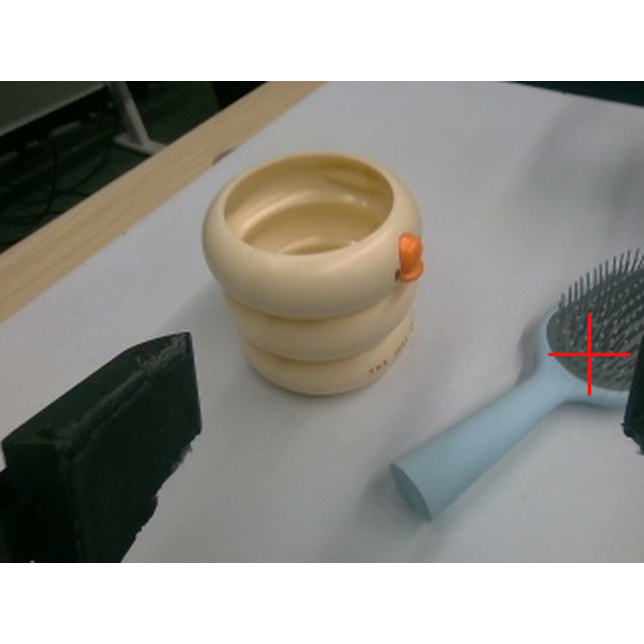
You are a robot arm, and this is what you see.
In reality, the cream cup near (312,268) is 95 millimetres wide.
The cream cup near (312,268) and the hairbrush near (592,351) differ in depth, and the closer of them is the cream cup.
